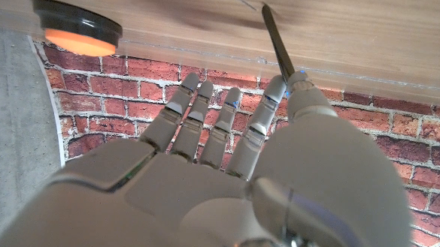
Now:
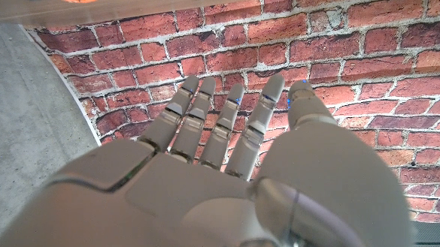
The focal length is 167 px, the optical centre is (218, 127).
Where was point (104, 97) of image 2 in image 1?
[88, 118]
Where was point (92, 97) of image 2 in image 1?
[74, 116]
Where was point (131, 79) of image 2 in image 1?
[121, 108]
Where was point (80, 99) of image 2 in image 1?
[60, 116]
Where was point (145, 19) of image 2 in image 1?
[152, 62]
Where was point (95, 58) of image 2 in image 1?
[93, 80]
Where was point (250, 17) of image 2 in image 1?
[246, 88]
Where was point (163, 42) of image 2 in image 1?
[163, 86]
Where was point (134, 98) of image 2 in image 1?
[118, 127]
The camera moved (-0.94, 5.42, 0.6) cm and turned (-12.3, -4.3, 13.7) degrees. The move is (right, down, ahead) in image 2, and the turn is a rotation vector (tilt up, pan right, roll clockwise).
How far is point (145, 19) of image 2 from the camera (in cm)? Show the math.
Same point in image 1: (152, 62)
Lens distortion: small, but non-square pixels can throw off triangulation
Estimated depth ~ 56.4 cm
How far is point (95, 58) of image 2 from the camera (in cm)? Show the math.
Same point in image 1: (93, 80)
Lens distortion: small, but non-square pixels can throw off triangulation
Estimated depth ~ 62.5 cm
